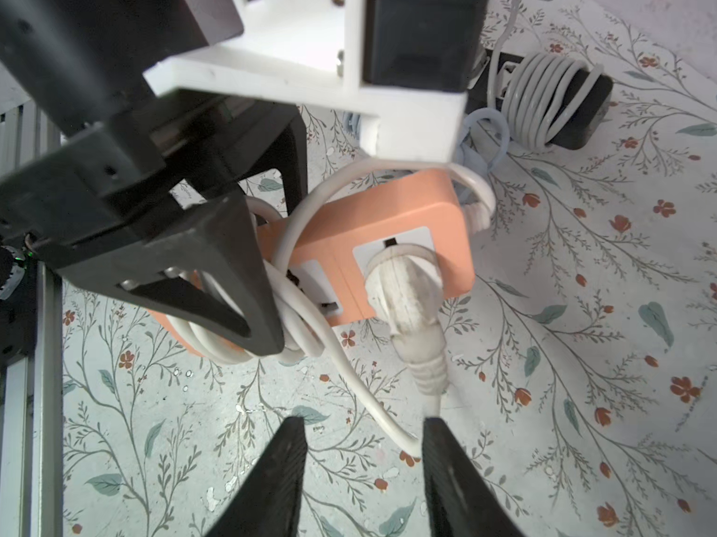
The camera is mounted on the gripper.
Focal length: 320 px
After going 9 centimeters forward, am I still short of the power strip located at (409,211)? no
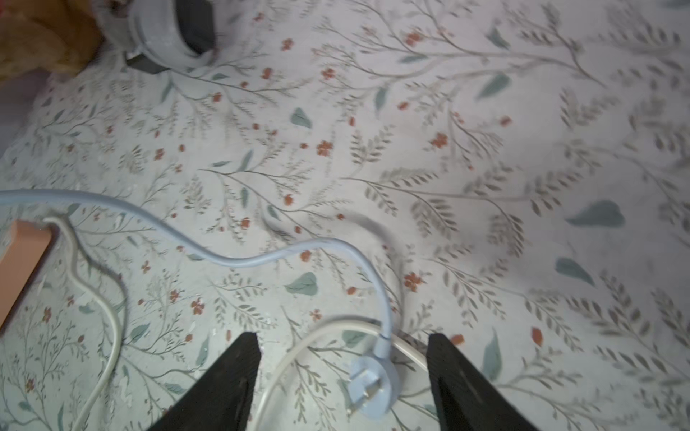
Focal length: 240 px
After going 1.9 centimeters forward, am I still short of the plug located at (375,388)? yes
